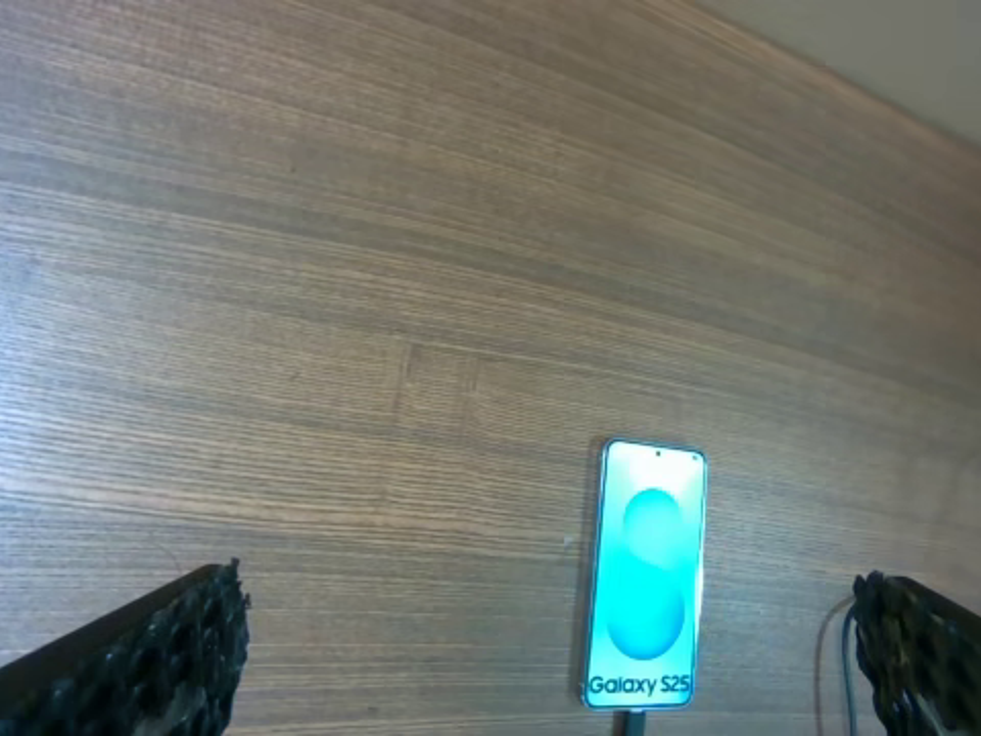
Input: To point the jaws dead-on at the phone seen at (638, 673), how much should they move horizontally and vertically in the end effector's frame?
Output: 41 millimeters right / 240 millimeters down
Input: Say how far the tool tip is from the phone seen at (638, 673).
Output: 305 millimeters
